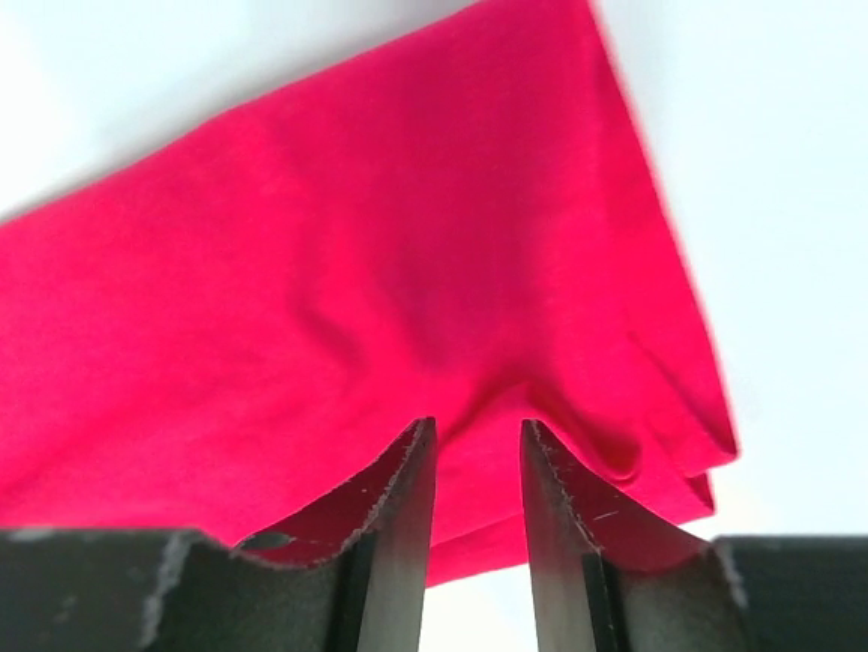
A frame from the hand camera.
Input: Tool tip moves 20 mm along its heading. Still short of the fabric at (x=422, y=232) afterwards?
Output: Yes.
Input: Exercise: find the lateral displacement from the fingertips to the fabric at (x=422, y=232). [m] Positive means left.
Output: +0.013
